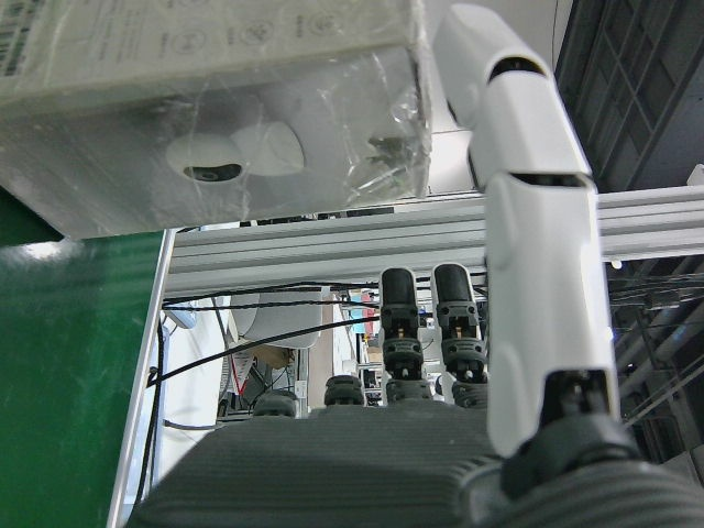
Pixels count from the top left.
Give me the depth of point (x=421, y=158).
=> About 18.5 centimeters.
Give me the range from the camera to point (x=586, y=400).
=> About 7.2 centimeters.
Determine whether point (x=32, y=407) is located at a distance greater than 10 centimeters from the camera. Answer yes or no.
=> Yes.
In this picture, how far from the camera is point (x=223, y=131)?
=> About 16.6 centimeters.
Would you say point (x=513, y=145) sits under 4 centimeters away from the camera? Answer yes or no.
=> No.
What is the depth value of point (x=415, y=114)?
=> About 16.4 centimeters.
